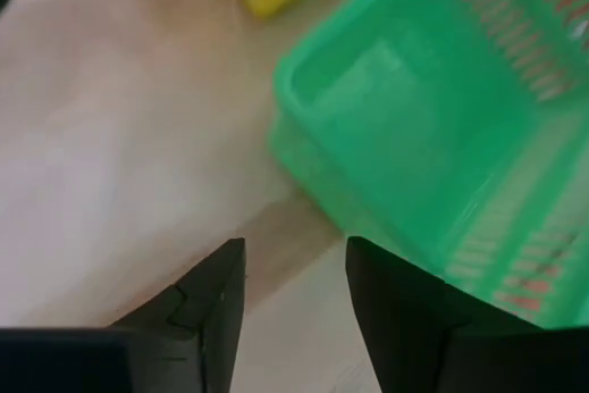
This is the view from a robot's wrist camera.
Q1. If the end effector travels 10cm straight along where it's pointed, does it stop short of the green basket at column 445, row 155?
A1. No

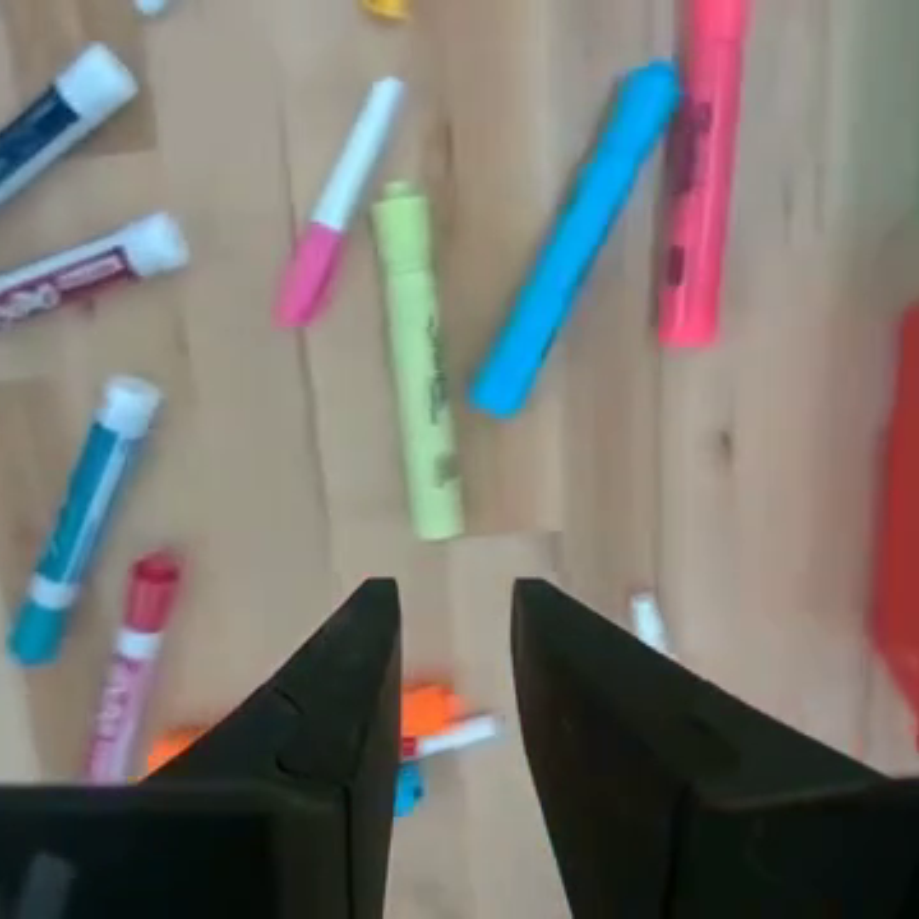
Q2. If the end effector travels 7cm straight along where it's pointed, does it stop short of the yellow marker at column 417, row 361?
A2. Yes

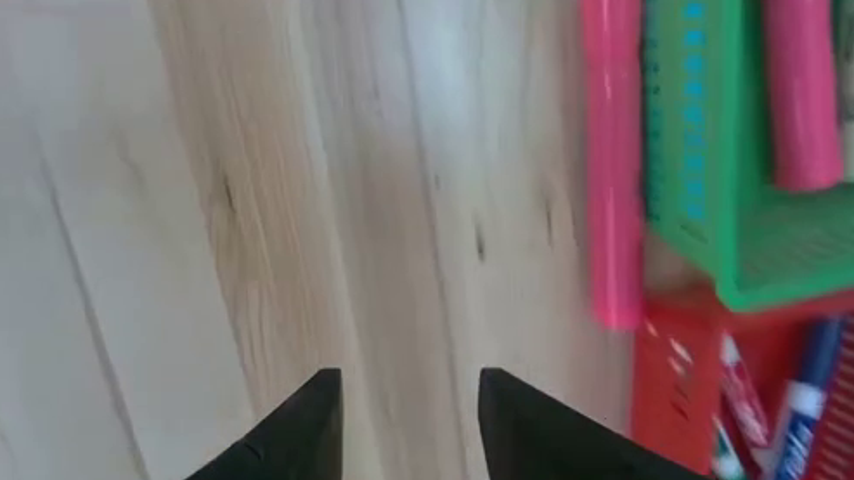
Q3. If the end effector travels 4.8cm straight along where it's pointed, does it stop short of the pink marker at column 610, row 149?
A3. Yes

